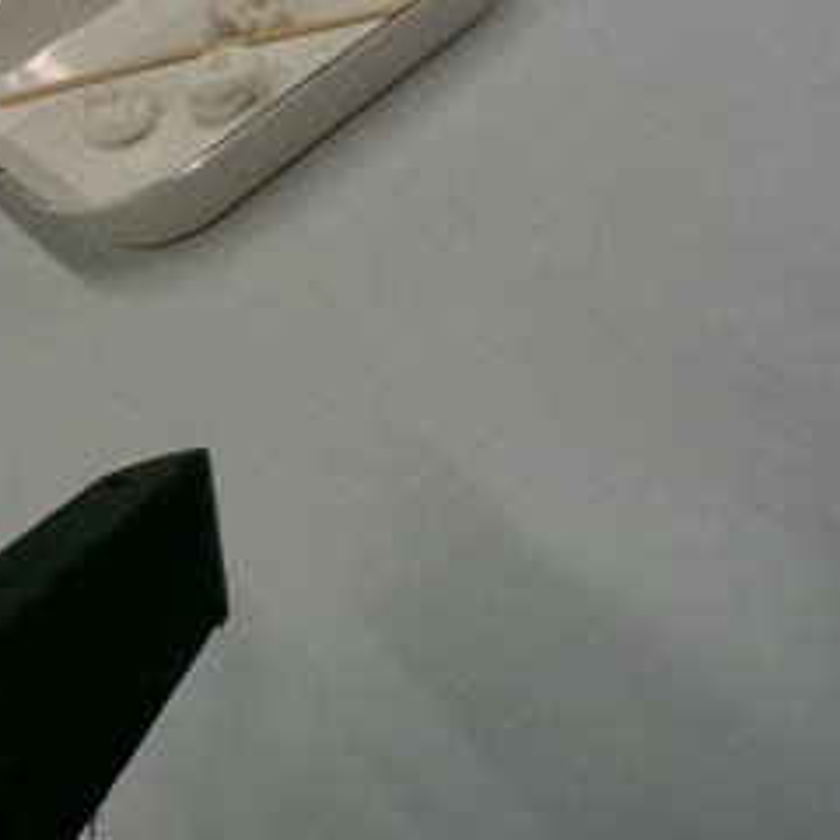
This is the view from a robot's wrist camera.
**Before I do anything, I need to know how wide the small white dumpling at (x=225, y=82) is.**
2.2 centimeters or so.

